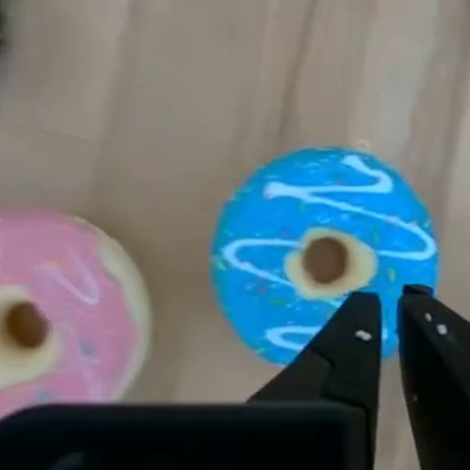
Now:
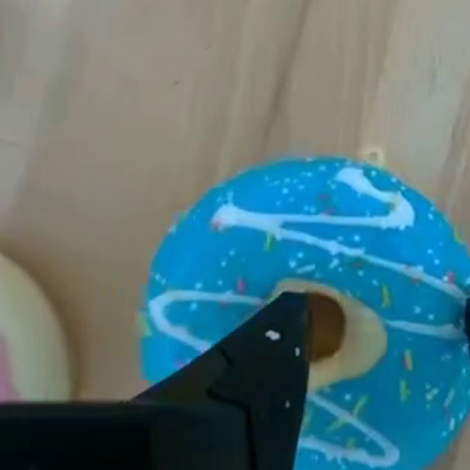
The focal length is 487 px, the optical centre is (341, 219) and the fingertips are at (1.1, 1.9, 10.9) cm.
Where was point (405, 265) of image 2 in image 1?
[387, 215]
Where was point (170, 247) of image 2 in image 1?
[235, 210]
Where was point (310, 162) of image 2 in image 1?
[322, 151]
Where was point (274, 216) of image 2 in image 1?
[305, 188]
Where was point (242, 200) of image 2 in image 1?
[284, 178]
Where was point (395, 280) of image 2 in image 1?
[382, 225]
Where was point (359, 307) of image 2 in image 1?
[360, 243]
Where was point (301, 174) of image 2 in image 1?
[320, 160]
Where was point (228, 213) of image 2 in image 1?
[276, 187]
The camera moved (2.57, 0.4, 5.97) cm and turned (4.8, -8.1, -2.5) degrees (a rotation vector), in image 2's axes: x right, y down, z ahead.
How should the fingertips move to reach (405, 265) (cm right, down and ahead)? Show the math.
Same point in image 1: (387, 215)
Lens distortion: small
With the camera's turn undone = (387, 215) rotated by (-4.8, 8.1, 2.5) degrees = (457, 260)
Shift in x = 457 − 405 = 52 px
Pixels from centre = 457 − 341 = 116 px
Depth = (focal length × move right − pixels from centre × move ahead) ÷ shift = (487 × 2.57 − 116 × 5.97) ÷ 52 = (1251.59 − 692.52) ÷ 52 = 559.07 ÷ 52 = 10.8 cm
Right of the camera = (x − centre x) × depth ÷ focal length = (405 − 341) × 10.8 ÷ 487 = 1.4 cm
Down from the camera = (y − centre y) × depth ÷ focal length = (265 − 219) × 10.8 ÷ 487 = 1.0 cm
From the fingertips = (right, down, depth) − fingertips = (1.4, 1.0, 10.8) − (1.1, 1.9, 10.9) = (0.3, -0.9, -0.1) cm
If I closed now, would that point be between the fingertips? yes
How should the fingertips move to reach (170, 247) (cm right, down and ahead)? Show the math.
Same point in image 1: (235, 210)
Lens distortion: small
With the camera's turn undone = (235, 210) rotated by (-4.8, 8.1, 2.5) degrees = (305, 248)
Shift in x = 305 − 170 = 135 px
Pixels from centre = 305 − 341 = -36 px
Depth = (focal length × move right − pixels from centre × move ahead) ÷ shift = (487 × 2.57 − (-36) × 5.97) ÷ 135 = (1251.59 − (-214.92)) ÷ 135 = 1466.51 ÷ 135 = 10.9 cm
Right of the camera = (x − centre x) × depth ÷ focal length = (170 − 341) × 10.9 ÷ 487 = -3.8 cm
Down from the camera = (y − centre y) × depth ÷ focal length = (247 − 219) × 10.9 ÷ 487 = 0.6 cm
From the fingertips = (right, down, depth) − fingertips = (-3.8, 0.6, 10.9) − (1.1, 1.9, 10.9) = (-4.9, -1.3, 0.0) cm
If I closed now, would that point be between the fingertips? maybe
